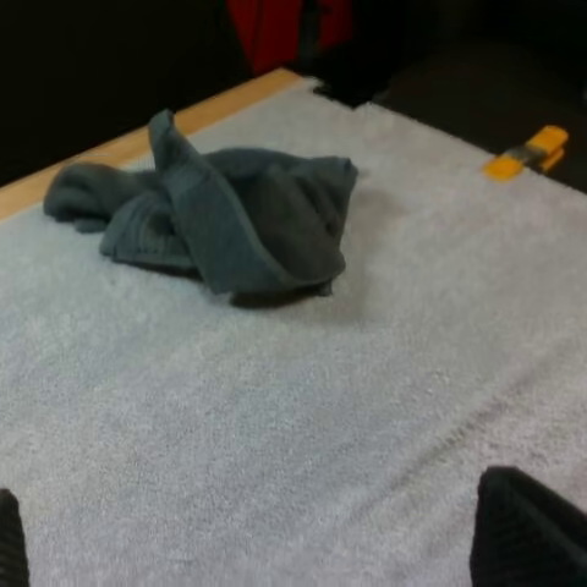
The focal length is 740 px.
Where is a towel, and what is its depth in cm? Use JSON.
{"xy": [186, 217], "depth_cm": 52.6}
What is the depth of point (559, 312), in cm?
54.2
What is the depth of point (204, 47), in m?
0.845
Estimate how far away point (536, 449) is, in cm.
45.4
